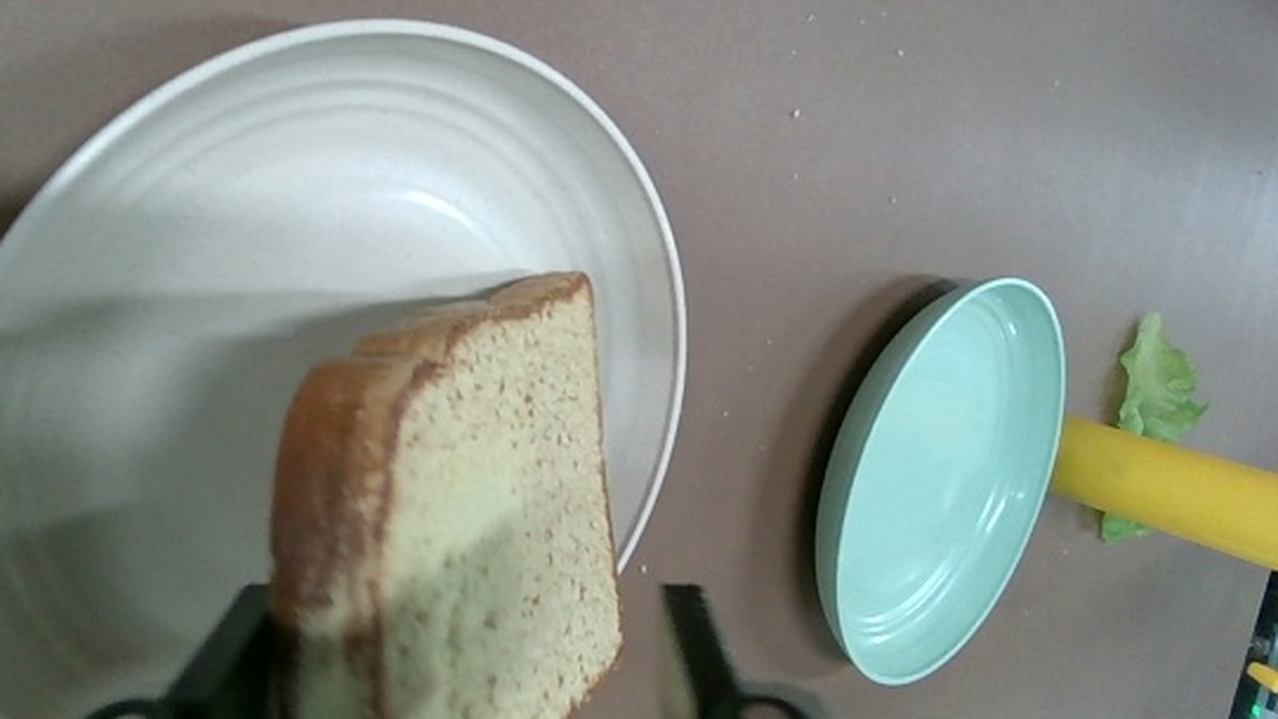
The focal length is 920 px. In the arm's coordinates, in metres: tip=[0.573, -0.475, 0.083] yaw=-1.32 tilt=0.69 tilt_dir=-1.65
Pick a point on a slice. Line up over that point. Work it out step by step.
Slice: at (456, 564)
Where the gripper would land: (474, 624)
Error right in the image: about -0.006 m
Error up in the image: about 0.017 m
Image right, in the arm's axes = (cos(yaw), sin(yaw)) = (cos(-1.32), sin(-1.32)) = (0.248, -0.969)
Image up, in the arm's axes = (-sin(yaw), cos(yaw)) = (0.969, 0.248)
Move = error right * image right + error up * image up = -0.006 * (0.248, -0.969) + 0.017 * (0.969, 0.248) = (0.015, 0.010) m
Goal = tip + move = (0.573, -0.475) + (0.015, 0.010) = (0.588, -0.465) m
Length of the move = sqrt(0.015^2 + 0.010^2) = 0.018 m
Lined up to begin with (within 0.02 m)? 0.018 < 0.02, so yes
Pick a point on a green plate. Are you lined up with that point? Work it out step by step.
Green plate: at (941, 484)
Where the gripper would land: (474, 624)
Error right in the image: about 0.354 m
Error up in the image: about -0.140 m (as if seen from straight overhead; perspective puts the point's pixel above the landing spot)
Image right, in the arm's axes = (cos(yaw), sin(yaw)) = (cos(-1.32), sin(-1.32)) = (0.248, -0.969)
Image up, in the arm's axes = (-sin(yaw), cos(yaw)) = (0.969, 0.248)
Move = error right * image right + error up * image up = 0.354 * (0.248, -0.969) + (-0.140) * (0.969, 0.248) = (-0.048, -0.378) m
Goal = tip + move = (0.573, -0.475) + (-0.048, -0.378) = (0.525, -0.853) m
Length of the move = sqrt((-0.048)^2 + (-0.378)^2) = 0.381 m
Lined up (within 0.02 m)? 0.381 >= 0.02, so no
